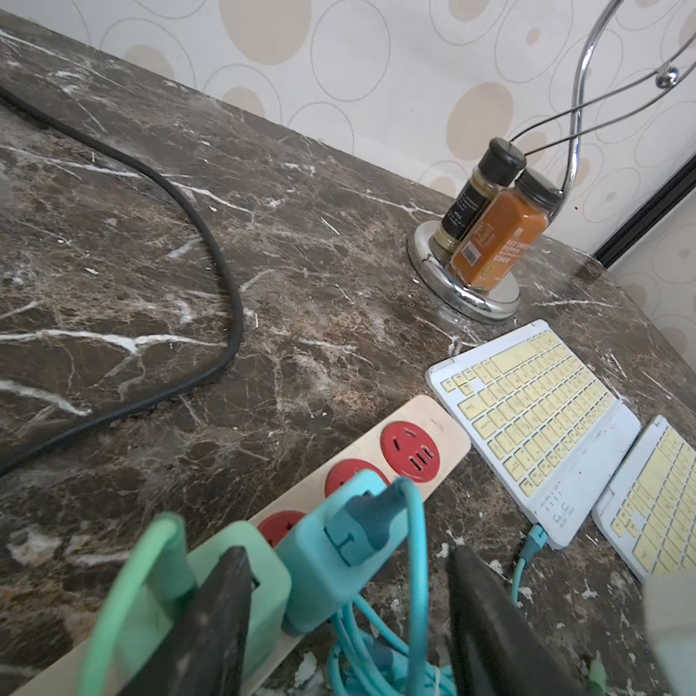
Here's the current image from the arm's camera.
jaw alignment to the green adapter at (268, 578) - left by 0.021 meters; down by 0.015 meters
fingertip advance needed to reach the green adapter at (268, 578) - 0.007 meters
distance from fingertips to the teal adapter at (335, 542) - 0.028 meters
